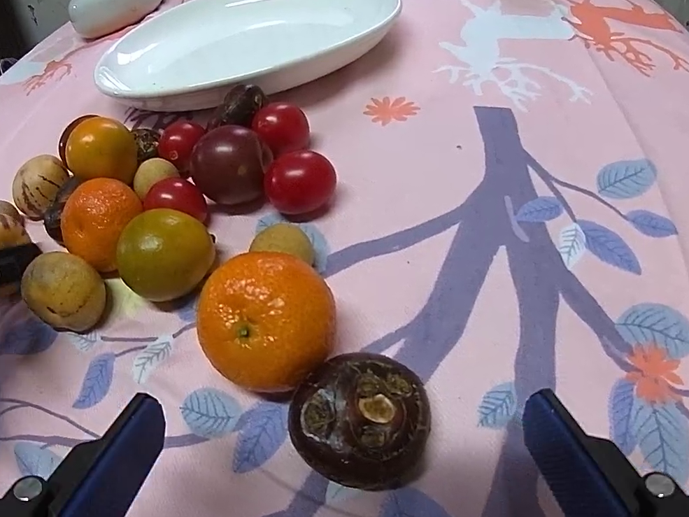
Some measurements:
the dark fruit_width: 42mm
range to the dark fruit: 118mm
